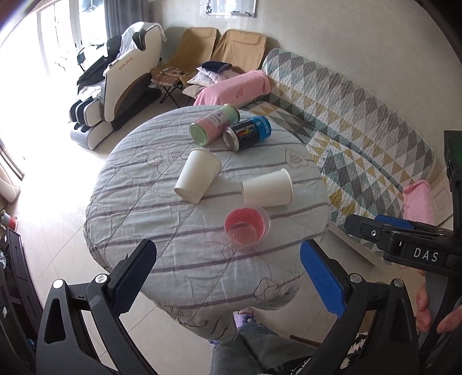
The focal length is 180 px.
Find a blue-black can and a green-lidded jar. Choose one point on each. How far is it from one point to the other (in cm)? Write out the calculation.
Blue-black can: at (241, 136), depth ~ 38.4 cm
Green-lidded jar: at (210, 127), depth ~ 39.0 cm
Difference in the image plane ~ 7.3 cm
Depth difference = 39.0 - 38.4 = 0.6 cm
Distance = sqrt(difference in the image plane**2 + depth difference**2) = sqrt(7.3**2 + 0.6**2) = 7.3 cm
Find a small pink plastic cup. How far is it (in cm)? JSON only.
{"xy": [246, 224], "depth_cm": 31.7}
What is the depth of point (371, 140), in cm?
88.9
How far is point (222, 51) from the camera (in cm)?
130.6
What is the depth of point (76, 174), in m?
1.189
